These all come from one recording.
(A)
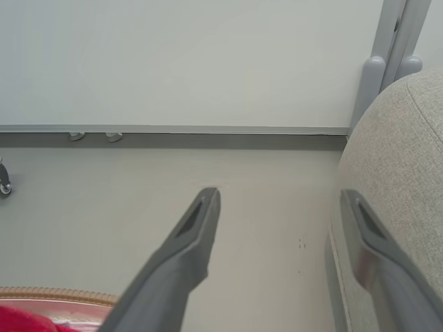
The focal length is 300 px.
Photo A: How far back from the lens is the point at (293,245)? Roughly 51.1 centimeters from the viewpoint.
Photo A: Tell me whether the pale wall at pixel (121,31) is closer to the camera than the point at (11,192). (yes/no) yes
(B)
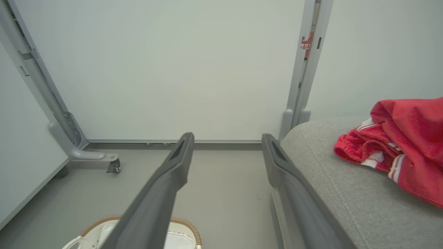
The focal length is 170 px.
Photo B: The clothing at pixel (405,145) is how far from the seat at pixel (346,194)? About 10.2 centimeters, straight-line.
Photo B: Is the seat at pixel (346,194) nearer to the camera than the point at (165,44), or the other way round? The seat at pixel (346,194).
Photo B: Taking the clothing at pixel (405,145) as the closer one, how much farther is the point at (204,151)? Around 62.0 centimeters deeper.
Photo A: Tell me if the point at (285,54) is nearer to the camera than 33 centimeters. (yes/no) no
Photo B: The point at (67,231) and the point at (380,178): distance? approx 84.4 centimeters
